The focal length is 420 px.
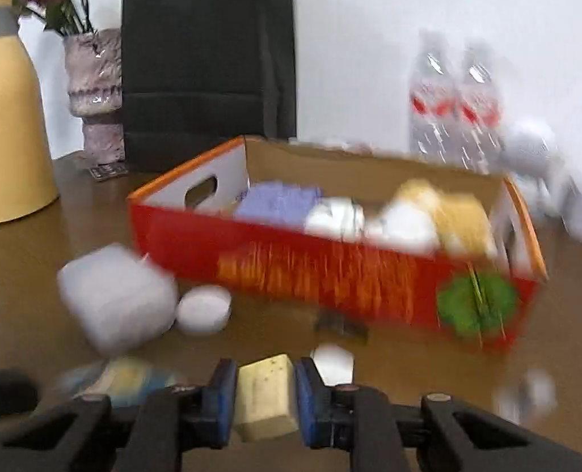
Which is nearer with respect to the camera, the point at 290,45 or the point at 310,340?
the point at 310,340

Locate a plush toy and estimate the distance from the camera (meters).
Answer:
(445,212), 0.378 meters

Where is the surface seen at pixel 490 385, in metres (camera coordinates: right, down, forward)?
(0.136, 0.097, 0.248)

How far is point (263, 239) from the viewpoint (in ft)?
0.998

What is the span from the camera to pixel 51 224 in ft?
1.543

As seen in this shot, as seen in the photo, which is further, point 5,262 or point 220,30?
point 220,30

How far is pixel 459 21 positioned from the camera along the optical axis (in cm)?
49.0

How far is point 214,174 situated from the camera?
46.6cm

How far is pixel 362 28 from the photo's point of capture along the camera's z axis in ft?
1.790

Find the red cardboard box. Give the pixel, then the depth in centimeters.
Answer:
[321,273], 30.1 centimeters

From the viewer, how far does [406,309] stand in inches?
11.36

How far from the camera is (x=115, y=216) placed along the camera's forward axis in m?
0.486

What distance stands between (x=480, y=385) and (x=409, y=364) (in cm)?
5.3

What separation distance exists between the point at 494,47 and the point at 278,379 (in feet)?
1.811

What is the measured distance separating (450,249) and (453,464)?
344 millimetres

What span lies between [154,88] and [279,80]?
0.186 m

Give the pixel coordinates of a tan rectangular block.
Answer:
(265,396)

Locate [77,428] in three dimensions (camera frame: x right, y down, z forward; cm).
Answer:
(-4.1, 3.7, 6.8)

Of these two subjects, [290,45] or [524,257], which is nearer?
[524,257]

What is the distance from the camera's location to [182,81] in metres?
0.558
